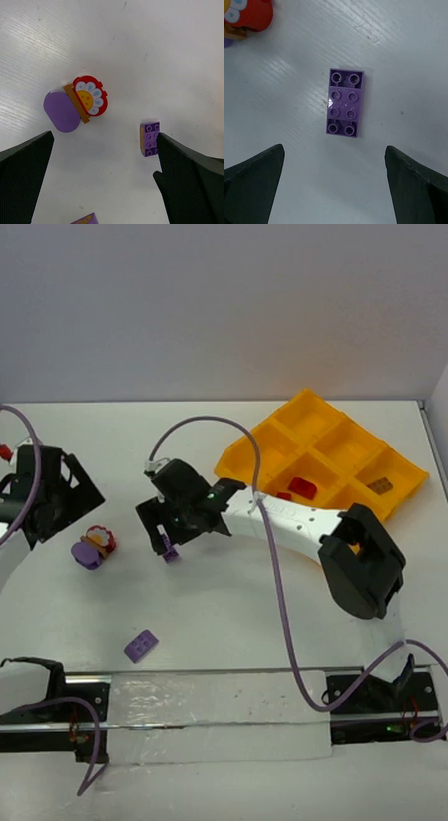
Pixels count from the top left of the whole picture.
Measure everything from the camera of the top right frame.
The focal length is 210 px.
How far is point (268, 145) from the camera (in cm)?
24.7
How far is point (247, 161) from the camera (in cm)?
10.9
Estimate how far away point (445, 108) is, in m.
0.195
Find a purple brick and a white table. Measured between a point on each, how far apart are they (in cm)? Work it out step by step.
Purple brick: at (344, 102), depth ≈ 19.5 cm
White table: at (443, 61), depth ≈ 18.5 cm
Difference across the image ≈ 9.5 cm
Depth difference = 19.5 - 18.5 = 1.0 cm
Total distance = √(difference across the image² + depth difference²) = √(9.5² + 1.0²) = 9.6 cm
